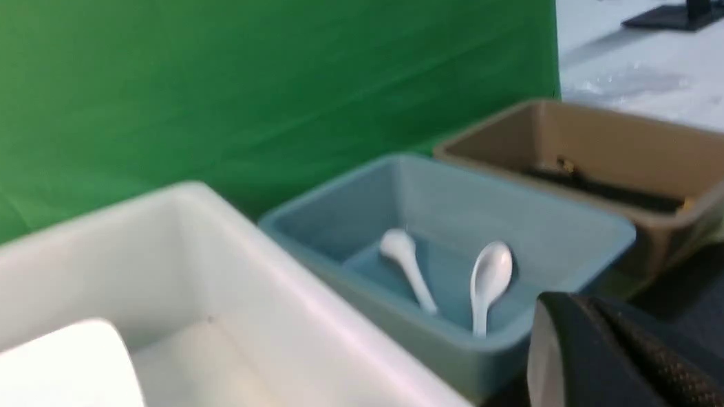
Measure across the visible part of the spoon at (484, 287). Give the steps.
Physical span ≈ 3.4 cm
Edge pixels: (470, 283), (502, 293)
Span in the image = √((502 - 470)² + (293 - 283)²) = 34 px
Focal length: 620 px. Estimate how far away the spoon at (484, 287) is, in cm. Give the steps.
Distance = focal length × physical span / span in the image = 620 × 3.4 / 34 = 62.0 cm
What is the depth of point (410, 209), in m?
0.755
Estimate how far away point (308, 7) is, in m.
0.636
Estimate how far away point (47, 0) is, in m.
0.503
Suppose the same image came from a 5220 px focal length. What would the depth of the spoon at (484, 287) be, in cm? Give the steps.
Distance = focal length × physical span / span in the image = 5220 × 3.4 / 34 = 522.0 cm
